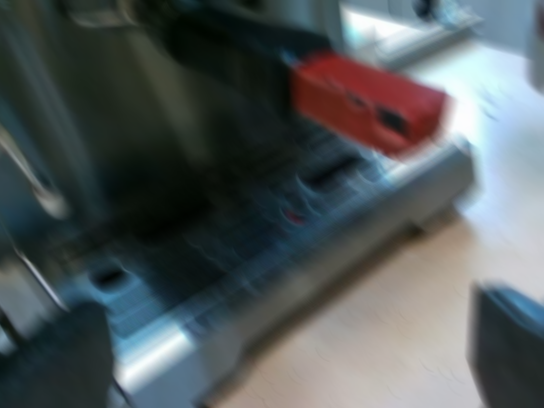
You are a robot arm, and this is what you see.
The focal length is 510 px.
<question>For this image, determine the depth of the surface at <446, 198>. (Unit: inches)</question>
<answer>Looks like 15.0 inches.</answer>
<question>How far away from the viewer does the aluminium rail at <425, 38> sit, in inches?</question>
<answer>Approximately 24.7 inches.</answer>
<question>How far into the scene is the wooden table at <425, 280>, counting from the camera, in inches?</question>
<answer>13.9 inches, roughly.</answer>
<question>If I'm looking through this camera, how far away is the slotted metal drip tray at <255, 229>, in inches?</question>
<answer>About 12.6 inches.</answer>
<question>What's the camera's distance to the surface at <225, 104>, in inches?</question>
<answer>Looks like 14.8 inches.</answer>
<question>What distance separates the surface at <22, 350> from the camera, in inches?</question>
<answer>Close to 3.7 inches.</answer>
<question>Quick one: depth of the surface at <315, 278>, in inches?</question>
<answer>Depth: 12.2 inches.</answer>
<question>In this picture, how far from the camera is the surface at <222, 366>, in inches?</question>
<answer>Somewhere near 11.0 inches.</answer>
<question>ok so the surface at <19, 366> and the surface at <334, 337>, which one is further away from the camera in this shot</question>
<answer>Looks like the surface at <334, 337>.</answer>
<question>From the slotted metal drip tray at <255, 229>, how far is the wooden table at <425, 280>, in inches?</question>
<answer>Close to 4.9 inches.</answer>
